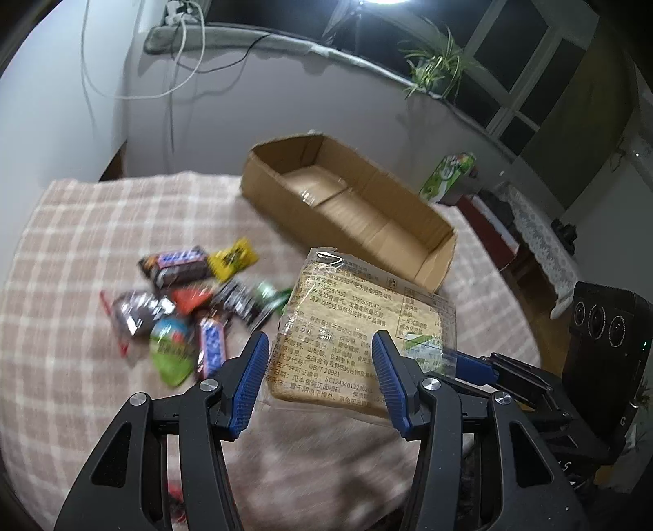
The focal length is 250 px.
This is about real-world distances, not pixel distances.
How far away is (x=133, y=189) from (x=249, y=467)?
0.326 m

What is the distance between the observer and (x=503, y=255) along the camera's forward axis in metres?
0.746

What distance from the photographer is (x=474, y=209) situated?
778 millimetres

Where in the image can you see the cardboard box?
[350,213]

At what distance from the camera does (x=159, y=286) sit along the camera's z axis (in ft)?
0.550

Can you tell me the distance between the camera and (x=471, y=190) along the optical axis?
88.9cm

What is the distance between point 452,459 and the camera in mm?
42

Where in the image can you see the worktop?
(61, 244)

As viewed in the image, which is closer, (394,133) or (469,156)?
(394,133)

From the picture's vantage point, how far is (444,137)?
2.541 ft

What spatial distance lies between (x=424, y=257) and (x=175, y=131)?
27.43 inches

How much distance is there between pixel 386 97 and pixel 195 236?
69.9 centimetres

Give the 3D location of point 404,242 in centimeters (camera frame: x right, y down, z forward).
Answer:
(12.2, -4.3, 35.7)

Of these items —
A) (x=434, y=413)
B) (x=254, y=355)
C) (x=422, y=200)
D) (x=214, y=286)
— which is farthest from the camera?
(x=422, y=200)

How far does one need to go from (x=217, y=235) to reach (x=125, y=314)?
134mm

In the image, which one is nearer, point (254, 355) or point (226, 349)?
point (254, 355)

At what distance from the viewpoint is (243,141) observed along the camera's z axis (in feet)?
2.083

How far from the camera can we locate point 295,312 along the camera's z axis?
119 millimetres

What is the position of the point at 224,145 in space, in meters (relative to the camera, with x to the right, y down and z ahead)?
(-0.286, -0.365, 0.625)
